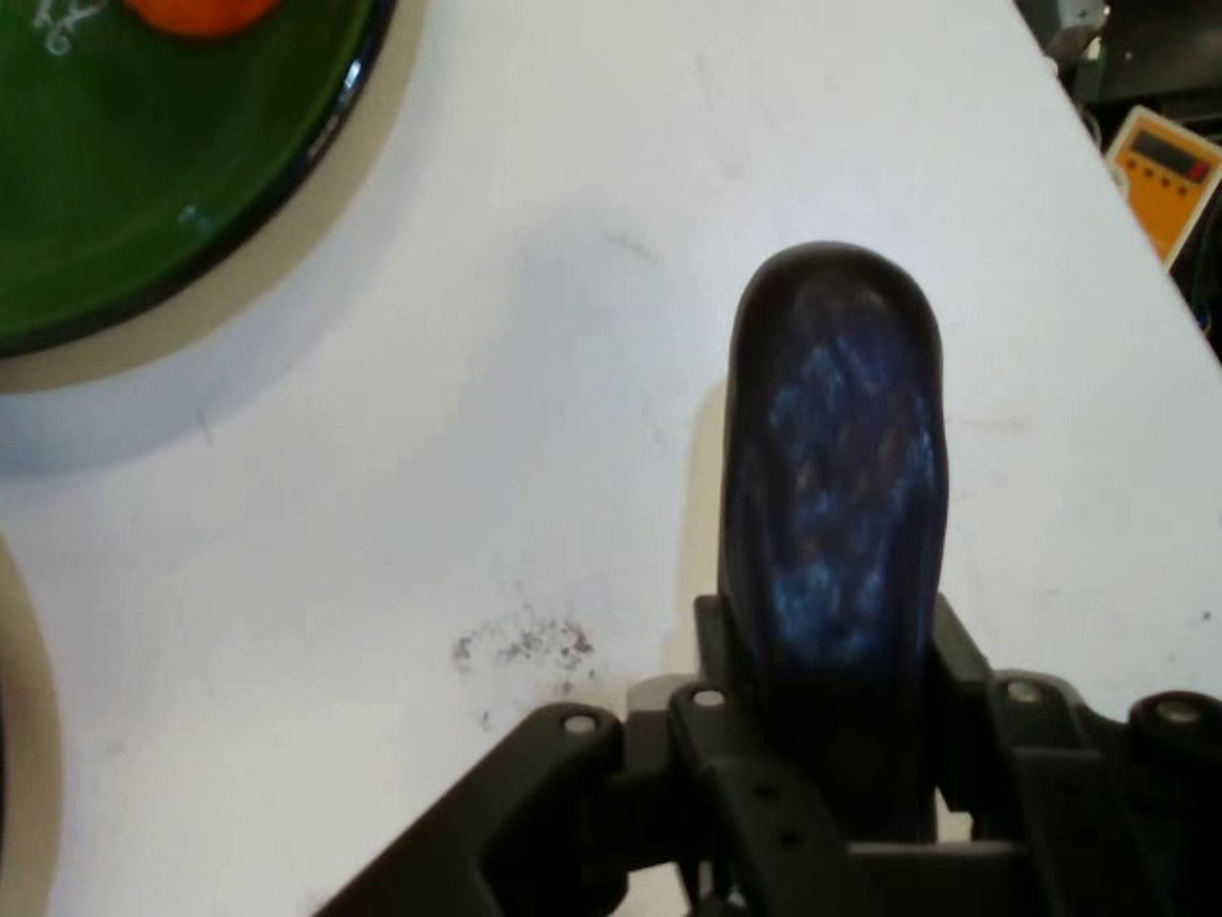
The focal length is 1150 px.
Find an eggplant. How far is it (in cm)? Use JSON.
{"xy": [839, 459], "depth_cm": 16.3}
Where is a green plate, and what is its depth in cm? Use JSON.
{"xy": [115, 172], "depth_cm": 29.3}
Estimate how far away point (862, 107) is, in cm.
28.6
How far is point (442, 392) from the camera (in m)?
0.291
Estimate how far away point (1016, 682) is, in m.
0.145
